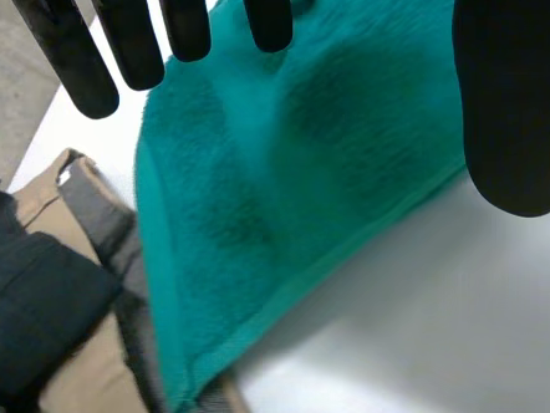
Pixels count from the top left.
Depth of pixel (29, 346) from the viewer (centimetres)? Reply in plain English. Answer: Looking through the camera, pixel (29, 346) is about 18.6cm away.
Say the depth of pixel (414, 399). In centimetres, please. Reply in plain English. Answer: The camera is separated from pixel (414, 399) by 13.7cm.
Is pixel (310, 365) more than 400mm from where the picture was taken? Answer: no
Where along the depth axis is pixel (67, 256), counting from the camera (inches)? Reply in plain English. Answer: From the viewpoint of this photo, pixel (67, 256) is 8.0in away.
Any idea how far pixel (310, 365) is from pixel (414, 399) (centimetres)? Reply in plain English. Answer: Measured point to point, pixel (310, 365) and pixel (414, 399) are 3.7cm apart.
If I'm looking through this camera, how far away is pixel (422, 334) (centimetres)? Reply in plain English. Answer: The camera sees pixel (422, 334) at a depth of 14.3cm.
